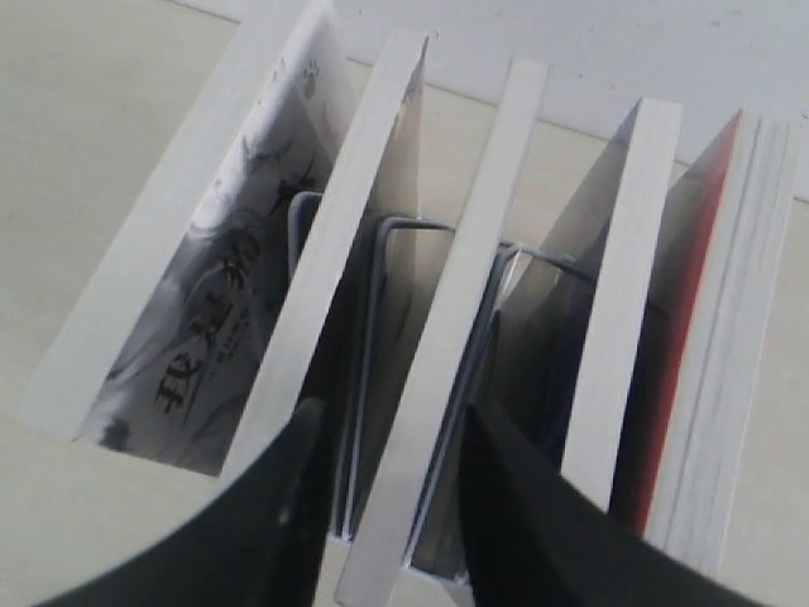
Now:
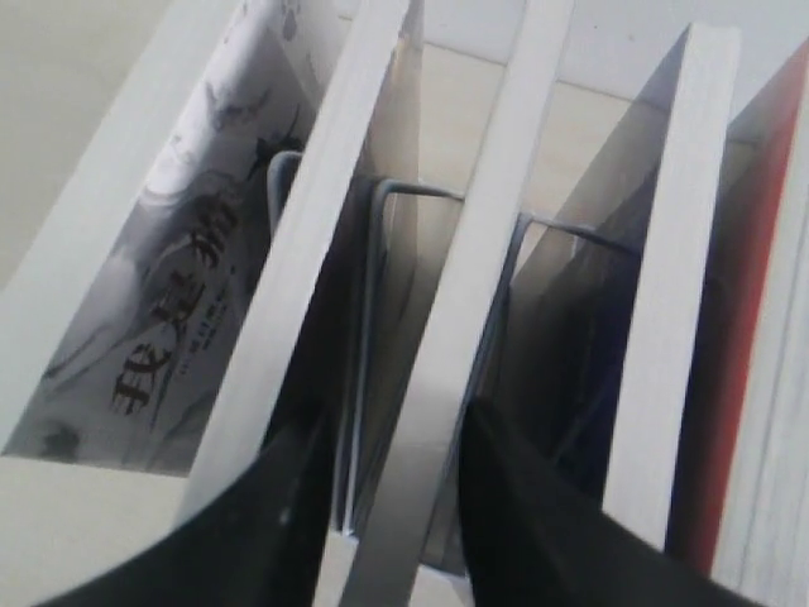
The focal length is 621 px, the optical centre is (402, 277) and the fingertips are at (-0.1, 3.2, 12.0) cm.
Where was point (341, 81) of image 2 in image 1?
[355, 138]
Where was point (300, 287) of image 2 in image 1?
[318, 307]
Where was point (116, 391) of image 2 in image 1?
[159, 393]
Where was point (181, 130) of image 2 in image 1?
[221, 176]
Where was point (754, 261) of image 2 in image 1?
[688, 292]
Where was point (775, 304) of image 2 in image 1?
[701, 327]
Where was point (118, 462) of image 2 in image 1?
[156, 455]
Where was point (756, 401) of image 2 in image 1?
[682, 405]
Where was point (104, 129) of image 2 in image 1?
[158, 175]
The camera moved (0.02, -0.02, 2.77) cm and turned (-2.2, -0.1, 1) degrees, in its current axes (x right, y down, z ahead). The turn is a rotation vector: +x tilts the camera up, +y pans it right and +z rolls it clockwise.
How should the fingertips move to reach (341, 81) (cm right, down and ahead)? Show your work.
In image 1: (355, 138)
Lens distortion: small
Without the rotation = (355, 138) rotated by (2.2, 0.1, -1) degrees = (353, 114)
Parallax in y = 114 - 81 = 33 px
Pixels from centre = 114 - 277 = -163 px
Depth = (focal length * move down - pixels from centre * move ahead) / parallax = (621 * (-0.02) - (-163) * 2.77) / 33 = (-12.42 - (-451.51)) / 33 = 439.09 / 33 = 13.3 cm
Right of the camera = (x - centre x) * depth / focal length = (341 - 402) * 13.3 / 621 = -1.3 cm
Down from the camera = (y - centre y) * depth / focal length = (81 - 277) * 13.3 / 621 = -4.2 cm
From the fingertips = (right, down, depth) - fingertips = (-1.3, -4.2, 13.3) - (-0.1, 3.2, 12.0) = (-1.2, -7.4, 1.3) cm
Between the fingers? no
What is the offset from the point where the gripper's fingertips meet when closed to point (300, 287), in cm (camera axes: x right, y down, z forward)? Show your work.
In image 1: (318, 307)
Lens distortion: small
Without the rotation = (318, 307) rotated by (2.2, 0.1, -1) degrees = (320, 285)
Parallax in x = 320 - 300 = 20 px
Pixels from centre = 320 - 402 = -82 px
Depth = (focal length * move right - pixels from centre * move ahead) / parallax = (621 * 0.02 - (-82) * 2.77) / 20 = (12.42 - (-227.14)) / 20 = 239.56 / 20 = 12.0 cm
Right of the camera = (x - centre x) * depth / focal length = (300 - 402) * 12.0 / 621 = -2.0 cm
Down from the camera = (y - centre y) * depth / focal length = (287 - 277) * 12.0 / 621 = 0.2 cm
From the fingertips = (right, down, depth) - fingertips = (-2.0, 0.2, 12.0) - (-0.1, 3.2, 12.0) = (-1.9, -3.0, 0.0) cm
Between the fingers? no
